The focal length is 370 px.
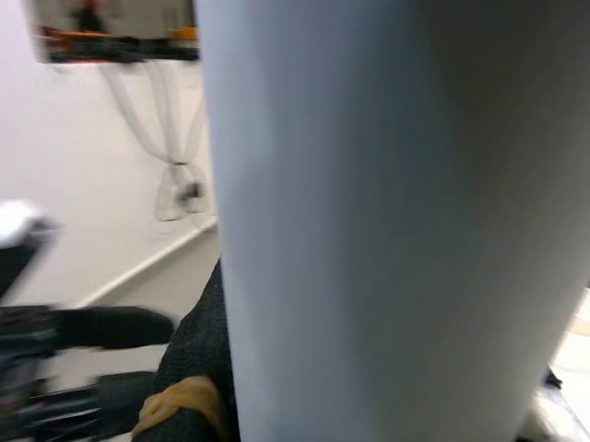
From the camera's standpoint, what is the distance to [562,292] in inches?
2.29

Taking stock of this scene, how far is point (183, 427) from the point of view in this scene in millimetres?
64

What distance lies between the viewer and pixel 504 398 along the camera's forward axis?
65mm

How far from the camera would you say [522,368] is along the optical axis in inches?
2.48

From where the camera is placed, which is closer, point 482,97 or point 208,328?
point 482,97

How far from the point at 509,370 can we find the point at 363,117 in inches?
1.92

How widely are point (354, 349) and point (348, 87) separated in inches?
1.47

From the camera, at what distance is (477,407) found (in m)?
0.063

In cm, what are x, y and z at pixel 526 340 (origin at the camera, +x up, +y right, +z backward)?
(-2.0, 3.6, -6.0)

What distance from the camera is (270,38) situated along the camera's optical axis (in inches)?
1.80

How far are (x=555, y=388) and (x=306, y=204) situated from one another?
0.212 feet

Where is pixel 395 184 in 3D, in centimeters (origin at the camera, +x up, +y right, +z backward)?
(0.4, 1.2, -4.8)

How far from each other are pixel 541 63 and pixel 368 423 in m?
0.056

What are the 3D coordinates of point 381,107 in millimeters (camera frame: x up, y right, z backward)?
(13, 10, -45)

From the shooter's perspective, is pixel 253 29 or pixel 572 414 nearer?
pixel 253 29

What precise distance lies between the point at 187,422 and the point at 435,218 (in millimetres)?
53

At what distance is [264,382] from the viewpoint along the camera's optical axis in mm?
62

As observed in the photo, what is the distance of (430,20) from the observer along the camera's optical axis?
42mm

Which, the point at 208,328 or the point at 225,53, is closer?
the point at 225,53

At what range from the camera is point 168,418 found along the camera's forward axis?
6.4 centimetres

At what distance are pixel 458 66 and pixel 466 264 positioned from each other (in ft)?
0.083
